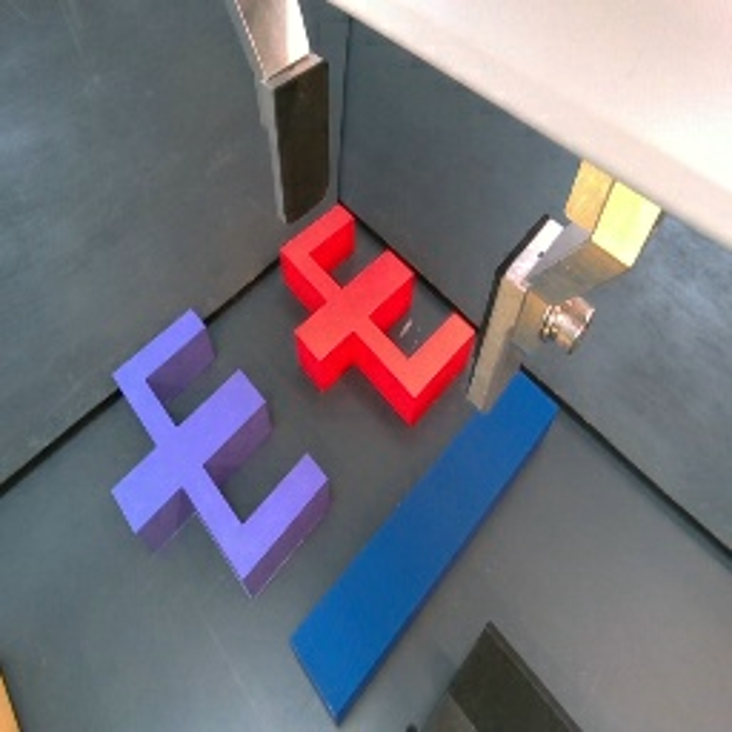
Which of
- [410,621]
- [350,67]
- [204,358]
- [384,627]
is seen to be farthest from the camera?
[350,67]

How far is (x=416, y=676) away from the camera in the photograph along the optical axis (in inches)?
10.14

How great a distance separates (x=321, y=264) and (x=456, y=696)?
10.54 inches

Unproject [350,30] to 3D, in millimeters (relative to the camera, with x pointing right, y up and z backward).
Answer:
(-7, 241, -420)

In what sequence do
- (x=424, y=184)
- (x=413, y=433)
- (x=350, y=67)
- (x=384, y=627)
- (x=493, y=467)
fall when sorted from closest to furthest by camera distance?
(x=384, y=627), (x=493, y=467), (x=413, y=433), (x=424, y=184), (x=350, y=67)

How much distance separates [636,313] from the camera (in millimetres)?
311

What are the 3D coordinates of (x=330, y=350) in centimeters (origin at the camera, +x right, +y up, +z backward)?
(-2.0, 1.0, -32.8)

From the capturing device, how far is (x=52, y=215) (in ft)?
1.027

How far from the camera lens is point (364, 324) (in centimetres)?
33.9

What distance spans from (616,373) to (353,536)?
0.205 metres

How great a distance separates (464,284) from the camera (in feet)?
1.210

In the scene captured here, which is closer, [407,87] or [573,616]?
[573,616]

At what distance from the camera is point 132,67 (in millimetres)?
334

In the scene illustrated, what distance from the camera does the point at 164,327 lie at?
358mm

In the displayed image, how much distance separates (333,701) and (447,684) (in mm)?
74

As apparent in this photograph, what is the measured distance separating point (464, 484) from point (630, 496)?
5.09 inches

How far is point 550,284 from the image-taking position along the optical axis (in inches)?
4.20

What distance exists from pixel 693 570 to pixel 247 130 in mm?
411

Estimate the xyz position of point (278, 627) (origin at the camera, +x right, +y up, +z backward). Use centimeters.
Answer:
(-4.8, -11.7, -27.0)

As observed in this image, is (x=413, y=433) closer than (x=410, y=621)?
No

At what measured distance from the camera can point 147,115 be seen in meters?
0.341

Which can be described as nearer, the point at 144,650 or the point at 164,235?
the point at 144,650

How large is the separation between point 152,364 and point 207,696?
170 mm
